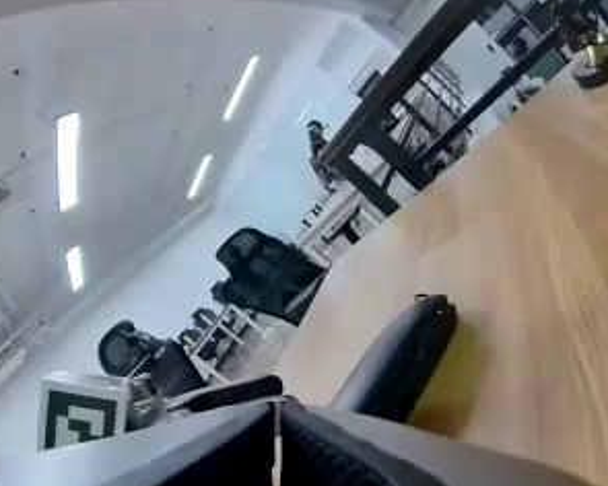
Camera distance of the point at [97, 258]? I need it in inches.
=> ~183.2in
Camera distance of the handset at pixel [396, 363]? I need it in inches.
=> ~10.5in
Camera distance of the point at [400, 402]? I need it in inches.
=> ~10.1in
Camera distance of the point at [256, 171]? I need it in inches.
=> ~217.5in
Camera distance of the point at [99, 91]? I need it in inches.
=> ~110.1in
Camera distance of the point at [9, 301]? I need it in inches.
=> ~126.4in
